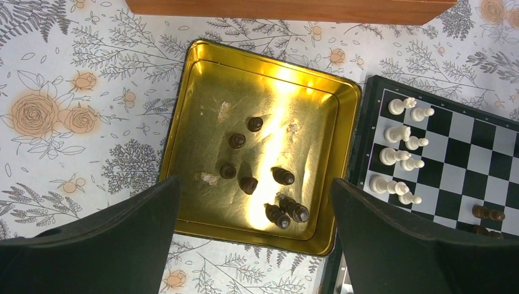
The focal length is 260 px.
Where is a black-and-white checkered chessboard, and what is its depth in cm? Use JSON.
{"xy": [467, 177], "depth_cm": 31.3}
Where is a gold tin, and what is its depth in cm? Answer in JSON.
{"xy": [240, 86], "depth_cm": 28.2}
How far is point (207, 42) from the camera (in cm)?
23.5
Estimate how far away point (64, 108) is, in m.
0.256
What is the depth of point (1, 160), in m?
0.245
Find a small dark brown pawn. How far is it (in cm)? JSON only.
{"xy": [276, 217], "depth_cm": 25.6}
